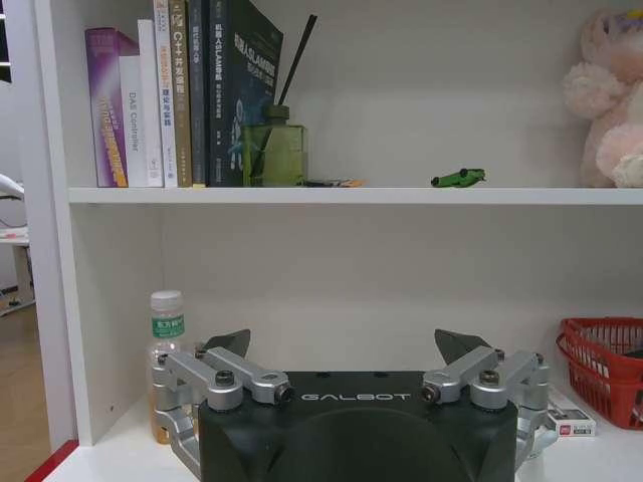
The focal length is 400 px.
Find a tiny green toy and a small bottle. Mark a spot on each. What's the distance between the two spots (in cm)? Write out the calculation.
Tiny green toy: at (465, 178), depth: about 58.1 cm
Small bottle: at (275, 146), depth: about 57.5 cm
Offset in the image plane: about 28.3 cm
Depth offset = 58.1 - 57.5 = 0.6 cm
Distance = sqrt(offset in the image plane^2 + depth offset^2) = sqrt(28.3^2 + 0.6^2) = 28.3 cm
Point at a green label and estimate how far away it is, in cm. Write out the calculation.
Location: (164, 326)
Edges: (152, 328), (183, 326)
Size in the image = sqrt((183 - 152)^2 + (328 - 326)^2) = 31 px
Actual size: about 4.0 cm
Depth = focal length * actual size / size in the image = 400 * 4.0 / 31 = 51.6 cm
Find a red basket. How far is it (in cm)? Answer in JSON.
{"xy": [606, 377], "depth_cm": 57.4}
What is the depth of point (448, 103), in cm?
67.5
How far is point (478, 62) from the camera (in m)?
0.662
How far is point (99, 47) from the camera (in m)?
0.512
